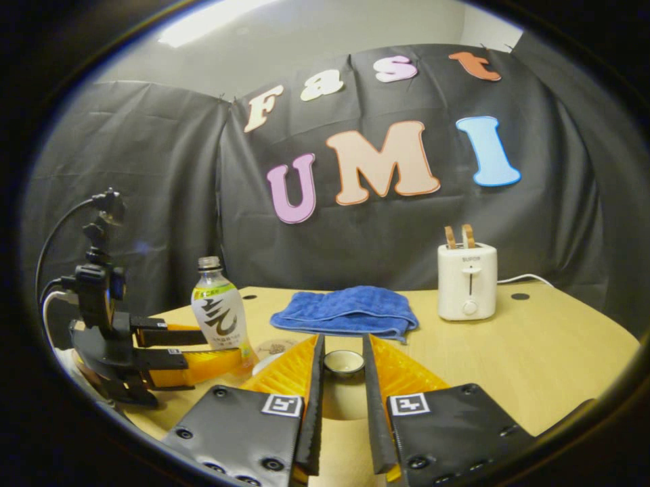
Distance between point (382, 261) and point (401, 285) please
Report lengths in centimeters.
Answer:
11.6 centimeters
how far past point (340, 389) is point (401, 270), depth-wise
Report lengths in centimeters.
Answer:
60.5 centimeters
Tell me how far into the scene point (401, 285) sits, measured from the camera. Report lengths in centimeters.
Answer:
69.6 centimeters
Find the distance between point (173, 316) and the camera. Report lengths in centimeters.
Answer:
52.7 centimeters
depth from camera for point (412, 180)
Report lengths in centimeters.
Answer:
64.7 centimeters
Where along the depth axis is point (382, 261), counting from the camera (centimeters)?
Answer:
72.6 centimeters
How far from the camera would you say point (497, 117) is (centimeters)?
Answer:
43.9 centimeters
